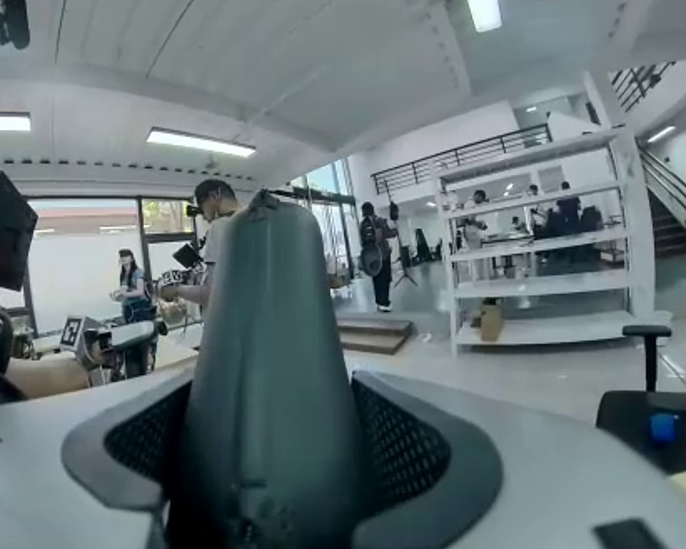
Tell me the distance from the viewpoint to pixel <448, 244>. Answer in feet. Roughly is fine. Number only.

8

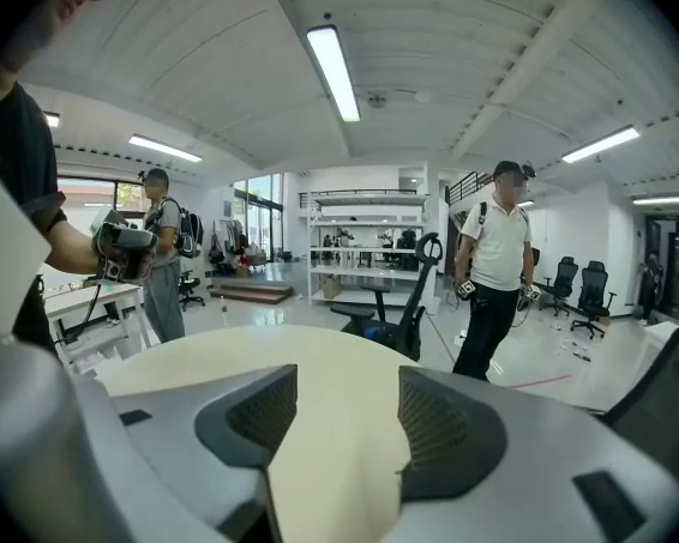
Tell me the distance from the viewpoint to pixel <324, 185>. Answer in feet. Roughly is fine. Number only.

29

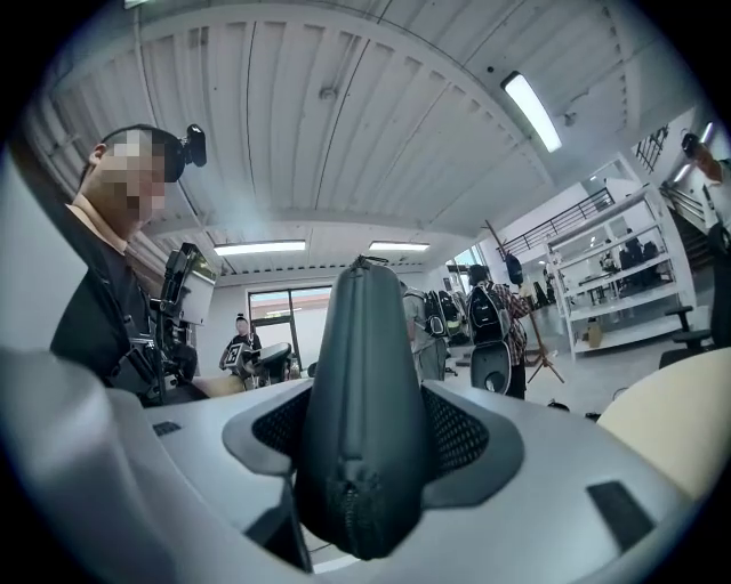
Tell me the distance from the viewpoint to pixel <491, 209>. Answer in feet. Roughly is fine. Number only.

9

